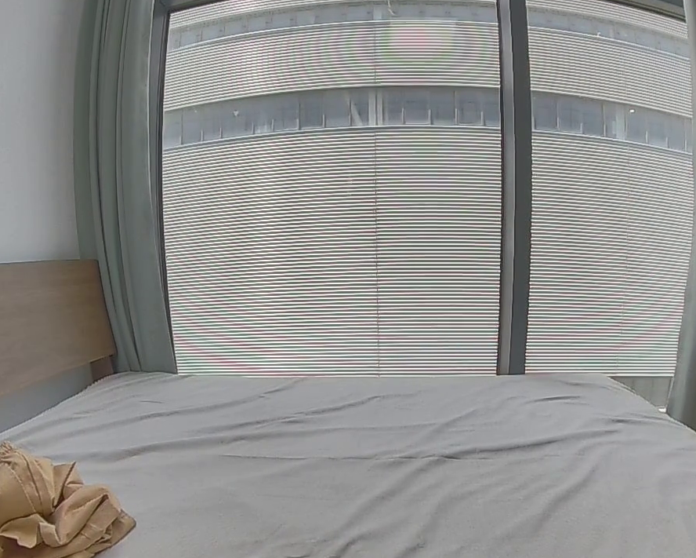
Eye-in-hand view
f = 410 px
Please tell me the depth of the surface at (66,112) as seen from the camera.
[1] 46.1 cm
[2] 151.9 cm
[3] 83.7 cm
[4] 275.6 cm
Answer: [2]
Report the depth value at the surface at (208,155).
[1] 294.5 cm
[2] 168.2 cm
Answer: [2]
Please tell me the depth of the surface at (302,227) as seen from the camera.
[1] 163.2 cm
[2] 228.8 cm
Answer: [1]
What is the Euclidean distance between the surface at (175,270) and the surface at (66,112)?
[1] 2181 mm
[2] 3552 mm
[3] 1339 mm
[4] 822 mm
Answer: [4]
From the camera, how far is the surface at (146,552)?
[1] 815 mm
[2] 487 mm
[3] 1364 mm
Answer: [2]
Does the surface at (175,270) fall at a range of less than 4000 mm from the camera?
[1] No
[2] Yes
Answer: [2]
